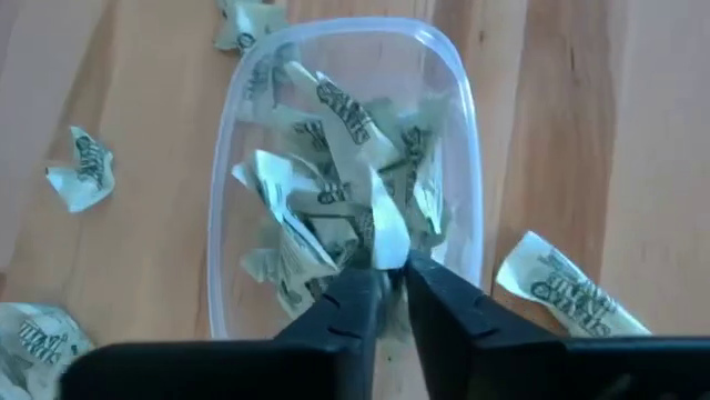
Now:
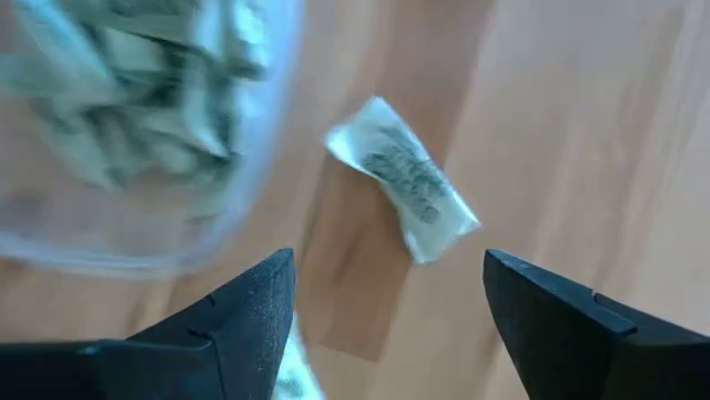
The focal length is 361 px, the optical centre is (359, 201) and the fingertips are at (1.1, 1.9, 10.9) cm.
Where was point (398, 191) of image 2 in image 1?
[564, 311]
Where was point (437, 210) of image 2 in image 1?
[606, 326]
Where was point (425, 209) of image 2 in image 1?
[593, 325]
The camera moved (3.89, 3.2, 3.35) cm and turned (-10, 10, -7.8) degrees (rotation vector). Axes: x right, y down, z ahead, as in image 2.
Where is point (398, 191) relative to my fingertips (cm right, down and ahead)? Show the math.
In image 1: (564, 311)
Lens distortion: small
Without the rotation = (564, 311) rotated by (10, -10, 7.8) degrees = (471, 259)
Disparity in x = 471 − 398 = 73 px
Pixels from centre = 471 − 359 = 112 px
Depth = (focal length × move right − pixels from centre × move ahead) / disparity = (361 × 3.89 − 112 × 3.35) / 73 = (1404.29 − 375.2) / 73 = 1029.09 / 73 = 14.1 cm
Right of the camera = (x − centre x) × depth / focal length = (398 − 359) × 14.1 / 361 = 1.5 cm
Down from the camera = (y − centre y) × depth / focal length = (191 − 201) × 14.1 / 361 = -0.4 cm
Offset = (right, down, depth) − fingertips = (1.5, -0.4, 14.1) − (1.1, 1.9, 10.9) = (0.4, -2.3, 3.2) cm
Between the fingers? no
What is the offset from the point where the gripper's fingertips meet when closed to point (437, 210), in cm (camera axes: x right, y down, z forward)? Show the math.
In image 1: (606, 326)
Lens distortion: small
Without the rotation = (606, 326) rotated by (10, -10, 7.8) degrees = (502, 275)
Disparity in x = 502 − 437 = 65 px
Pixels from centre = 502 − 359 = 143 px
Depth = (focal length × move right − pixels from centre × move ahead) / disparity = (361 × 3.89 − 143 × 3.35) / 65 = (1404.29 − 479.05) / 65 = 925.24 / 65 = 14.2 cm
Right of the camera = (x − centre x) × depth / focal length = (437 − 359) × 14.2 / 361 = 3.1 cm
Down from the camera = (y − centre y) × depth / focal length = (210 − 201) × 14.2 / 361 = 0.4 cm
Offset = (right, down, depth) − fingertips = (3.1, 0.4, 14.2) − (1.1, 1.9, 10.9) = (2.0, -1.5, 3.3) cm
Between the fingers? no
